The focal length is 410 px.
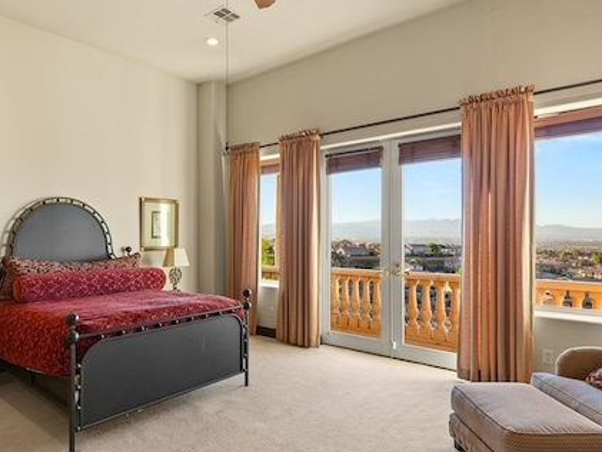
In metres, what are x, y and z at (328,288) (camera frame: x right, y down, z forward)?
(0.31, 0.77, 5.08)

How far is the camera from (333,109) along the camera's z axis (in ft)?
16.3

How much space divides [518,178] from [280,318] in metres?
3.02

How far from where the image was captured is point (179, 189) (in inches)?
224

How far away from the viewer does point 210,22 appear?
13.9 feet

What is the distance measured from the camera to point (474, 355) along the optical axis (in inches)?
151

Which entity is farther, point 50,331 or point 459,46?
point 459,46

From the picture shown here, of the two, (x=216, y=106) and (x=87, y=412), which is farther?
(x=216, y=106)

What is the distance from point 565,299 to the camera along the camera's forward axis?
380cm

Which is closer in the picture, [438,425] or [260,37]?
[438,425]

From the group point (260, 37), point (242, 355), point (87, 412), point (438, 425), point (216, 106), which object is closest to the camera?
point (87, 412)

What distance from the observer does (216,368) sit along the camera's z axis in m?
3.35

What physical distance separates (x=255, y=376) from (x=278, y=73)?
3827 millimetres

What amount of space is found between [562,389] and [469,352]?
1307mm

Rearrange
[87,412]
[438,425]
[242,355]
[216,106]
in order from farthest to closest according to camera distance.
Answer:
[216,106], [242,355], [438,425], [87,412]

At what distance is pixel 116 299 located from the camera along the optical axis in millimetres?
3579

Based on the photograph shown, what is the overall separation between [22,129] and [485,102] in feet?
14.9

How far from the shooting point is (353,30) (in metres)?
4.59

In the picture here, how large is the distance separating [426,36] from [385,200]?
1.70 metres

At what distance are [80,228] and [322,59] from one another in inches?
137

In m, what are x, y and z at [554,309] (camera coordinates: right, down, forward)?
(2.19, 0.74, 3.80)

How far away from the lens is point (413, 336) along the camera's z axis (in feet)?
15.0

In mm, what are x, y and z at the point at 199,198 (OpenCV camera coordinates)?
(-1525, -409, 5966)
